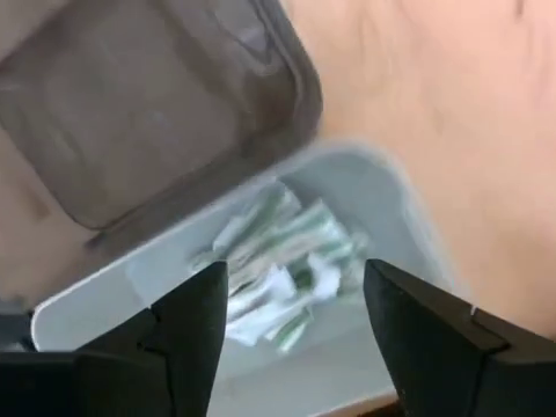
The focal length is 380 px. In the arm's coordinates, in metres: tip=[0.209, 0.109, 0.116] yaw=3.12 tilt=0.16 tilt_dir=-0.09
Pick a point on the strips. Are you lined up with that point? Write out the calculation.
Strips: at (280, 272)
Where the gripper would land: (308, 175)
Offset right in the image ≈ -0.014 m
Offset up in the image ≈ -0.060 m
Image right, in the arm's axes = (cos(yaw), sin(yaw)) = (cos(3.12), sin(3.12)) = (-1.000, 0.022)
Image up, in the arm's axes = (-sin(yaw), cos(yaw)) = (-0.022, -1.000)
Move = offset right × image right + offset up × image up = -0.014 × (-1.000, 0.022) + (-0.060) × (-0.022, -1.000) = (0.015, 0.060) m
Target = tip + move = (0.209, 0.109) + (0.015, 0.060) = (0.224, 0.169) m
Distance to move = √(0.015² + 0.060²) = 0.062 m
Lined up (within 0.02 m)? 0.062 ≥ 0.02, so no
